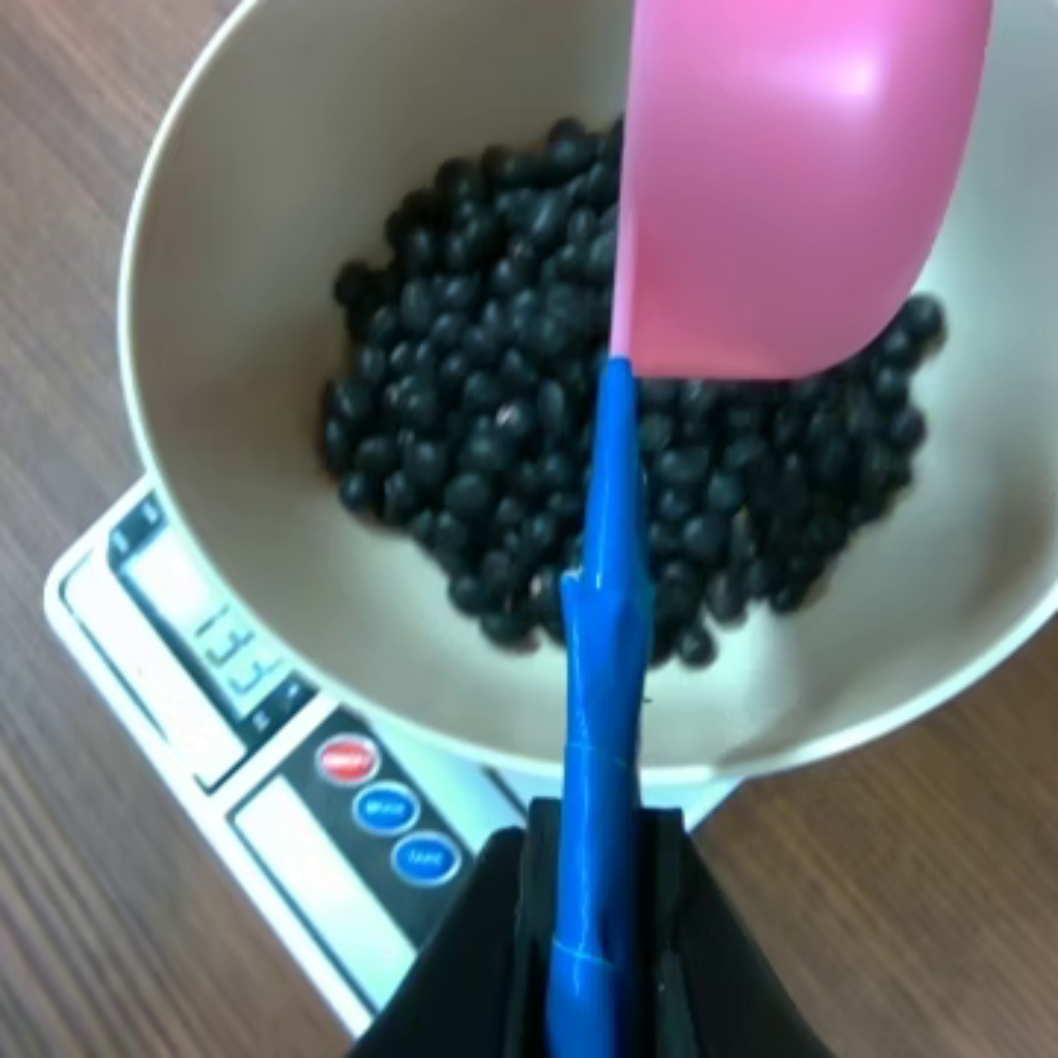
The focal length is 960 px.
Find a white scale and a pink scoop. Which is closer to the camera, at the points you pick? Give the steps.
White scale: pixel (345, 812), depth ≈ 21.5 cm
Pink scoop: pixel (800, 98), depth ≈ 10.4 cm
Comparison: 10.4 < 21.5
Answer: pink scoop
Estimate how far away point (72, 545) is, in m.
0.26
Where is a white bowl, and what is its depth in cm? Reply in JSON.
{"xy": [345, 89], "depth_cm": 18.6}
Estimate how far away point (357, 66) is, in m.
0.18
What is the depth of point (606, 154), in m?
0.21
